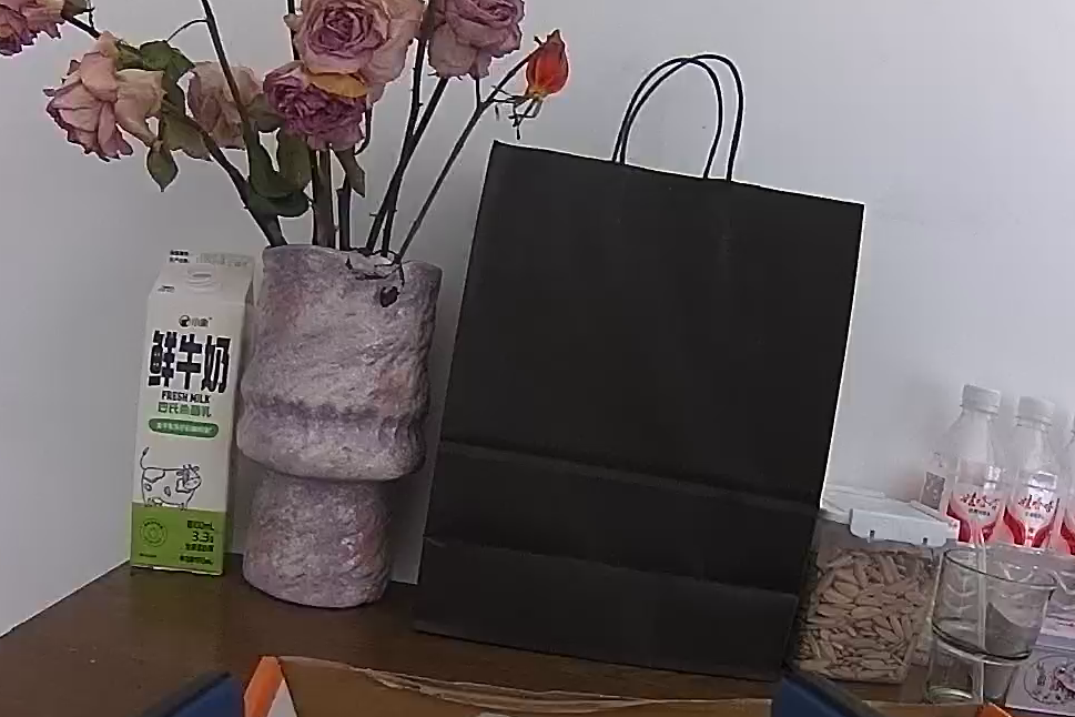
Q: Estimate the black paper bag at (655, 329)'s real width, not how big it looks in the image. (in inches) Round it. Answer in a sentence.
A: The real-world width of the black paper bag at (655, 329) is close to 10 in.
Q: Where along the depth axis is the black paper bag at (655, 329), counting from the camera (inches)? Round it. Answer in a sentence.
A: In camera coordinates, the black paper bag at (655, 329) has a depth of 20 in.
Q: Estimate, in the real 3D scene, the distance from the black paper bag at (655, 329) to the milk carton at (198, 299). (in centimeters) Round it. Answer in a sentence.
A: The real-world distance between the black paper bag at (655, 329) and the milk carton at (198, 299) is approximately 31 cm.
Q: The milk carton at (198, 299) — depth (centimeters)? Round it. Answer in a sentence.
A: Relative to the camera, the milk carton at (198, 299) sits at a depth of 55 cm.
